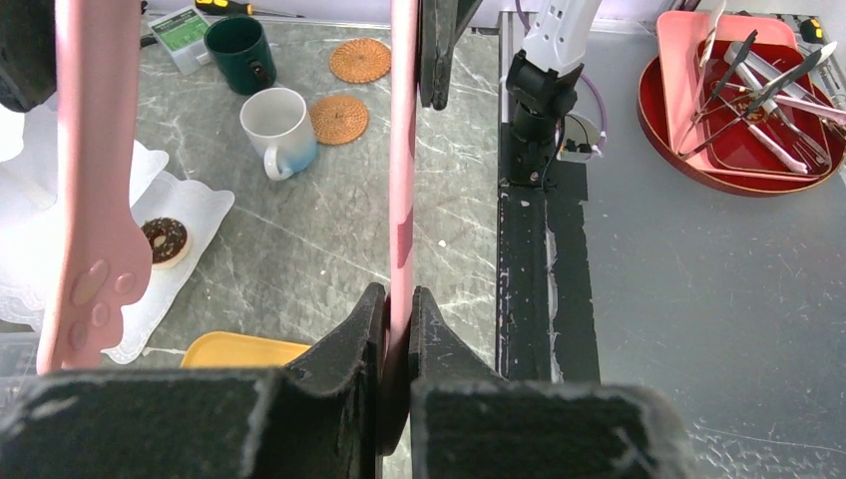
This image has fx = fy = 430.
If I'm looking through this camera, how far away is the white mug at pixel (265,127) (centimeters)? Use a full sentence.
Relative to the camera, the white mug at pixel (265,127) sits at a depth of 60.2 cm.
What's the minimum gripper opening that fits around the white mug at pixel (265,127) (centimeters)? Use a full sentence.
The breadth of the white mug at pixel (265,127) is about 8.1 cm.
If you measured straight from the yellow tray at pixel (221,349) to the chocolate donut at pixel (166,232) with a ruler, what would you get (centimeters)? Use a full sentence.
Going straight from the yellow tray at pixel (221,349) to the chocolate donut at pixel (166,232) covers 17.4 cm.
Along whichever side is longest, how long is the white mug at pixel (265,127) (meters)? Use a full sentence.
Physically, the white mug at pixel (265,127) is about 0.116 m in length.
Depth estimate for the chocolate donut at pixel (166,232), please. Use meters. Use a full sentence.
From the viewpoint of this photo, the chocolate donut at pixel (166,232) is 0.553 m away.
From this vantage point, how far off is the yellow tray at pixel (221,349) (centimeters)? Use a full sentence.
Relative to the camera, the yellow tray at pixel (221,349) sits at a depth of 51.0 cm.
